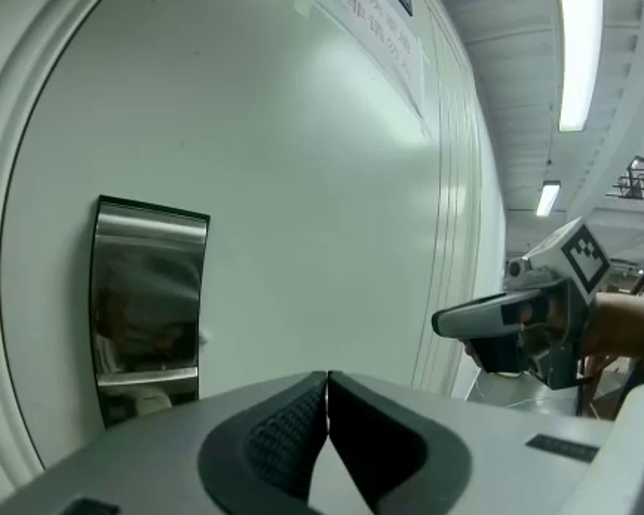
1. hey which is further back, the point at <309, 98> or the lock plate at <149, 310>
the point at <309, 98>
